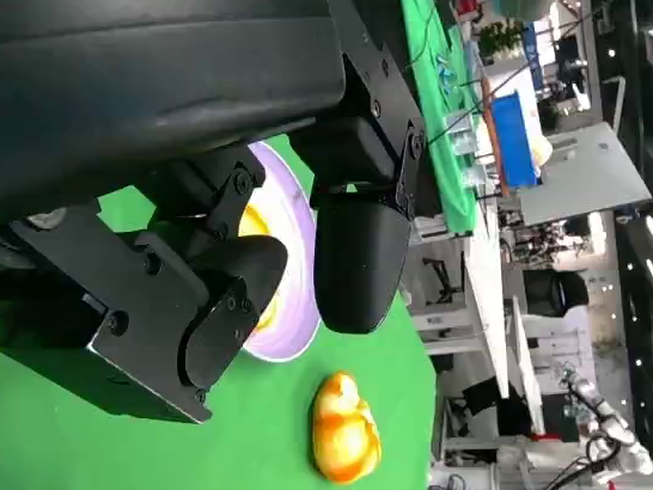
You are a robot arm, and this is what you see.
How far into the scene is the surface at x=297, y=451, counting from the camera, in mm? 424 millimeters
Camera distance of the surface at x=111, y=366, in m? 0.084 meters
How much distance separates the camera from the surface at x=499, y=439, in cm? 288.3 centimeters
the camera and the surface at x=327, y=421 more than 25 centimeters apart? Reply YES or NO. YES
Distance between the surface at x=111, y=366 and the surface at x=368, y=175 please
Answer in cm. 8.6 centimeters
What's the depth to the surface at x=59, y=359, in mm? 85 millimeters
